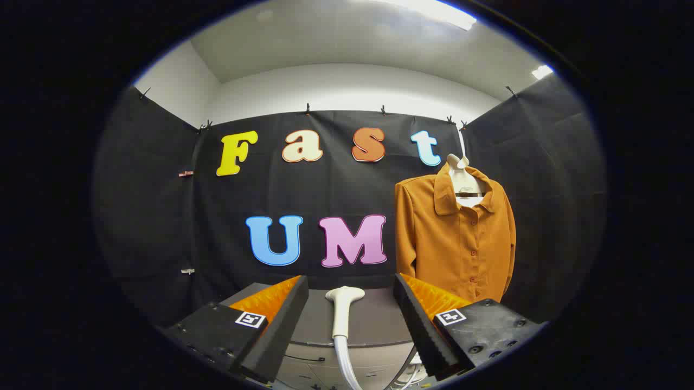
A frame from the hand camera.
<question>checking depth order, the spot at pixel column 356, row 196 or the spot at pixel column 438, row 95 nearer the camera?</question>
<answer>the spot at pixel column 356, row 196</answer>
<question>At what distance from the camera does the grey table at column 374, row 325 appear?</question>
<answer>34 cm</answer>
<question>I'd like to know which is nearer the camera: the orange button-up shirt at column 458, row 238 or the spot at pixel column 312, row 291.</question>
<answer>the orange button-up shirt at column 458, row 238</answer>
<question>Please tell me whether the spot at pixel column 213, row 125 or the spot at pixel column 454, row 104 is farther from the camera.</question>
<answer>the spot at pixel column 454, row 104</answer>
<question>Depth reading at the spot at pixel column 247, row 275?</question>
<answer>83 cm</answer>
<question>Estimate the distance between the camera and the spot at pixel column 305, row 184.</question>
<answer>96 cm</answer>
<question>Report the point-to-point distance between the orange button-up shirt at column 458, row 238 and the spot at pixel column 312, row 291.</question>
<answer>51 cm</answer>
